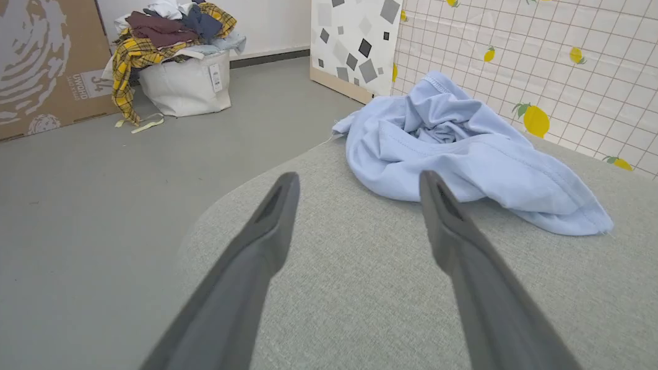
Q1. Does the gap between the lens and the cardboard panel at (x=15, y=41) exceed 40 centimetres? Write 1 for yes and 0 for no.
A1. 1

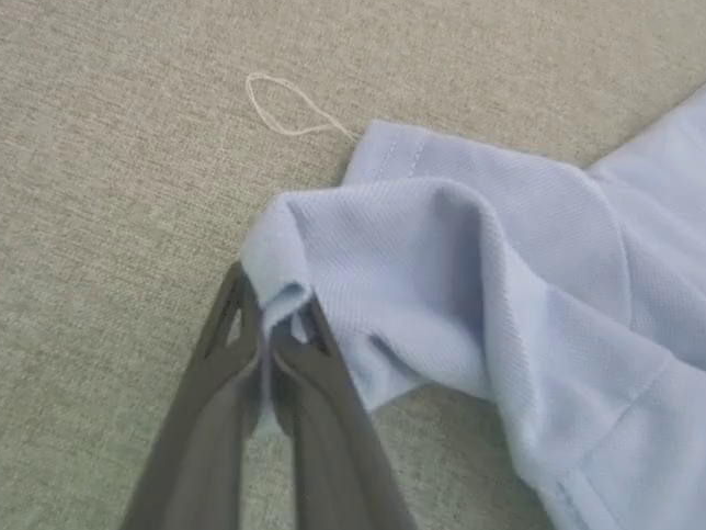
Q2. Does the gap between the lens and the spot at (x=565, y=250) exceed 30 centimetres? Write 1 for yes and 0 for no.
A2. 0

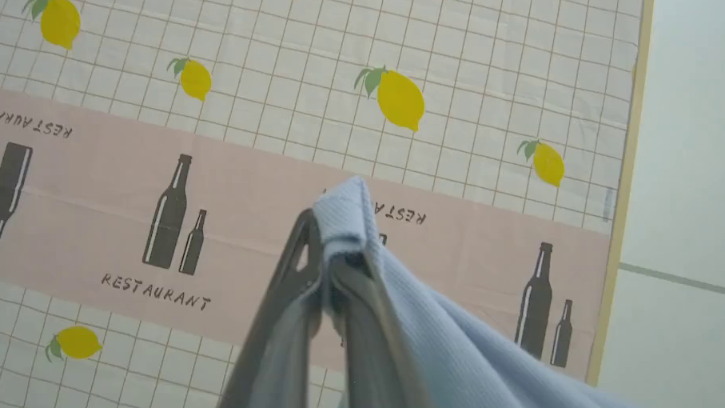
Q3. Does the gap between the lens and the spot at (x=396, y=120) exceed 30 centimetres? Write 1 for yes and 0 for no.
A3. 1

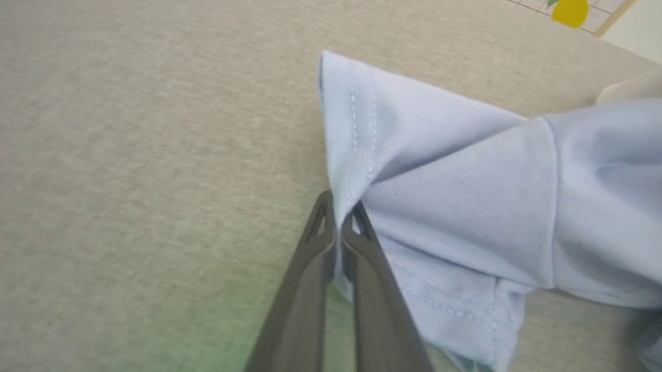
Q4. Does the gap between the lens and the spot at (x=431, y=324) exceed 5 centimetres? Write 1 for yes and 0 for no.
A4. 1

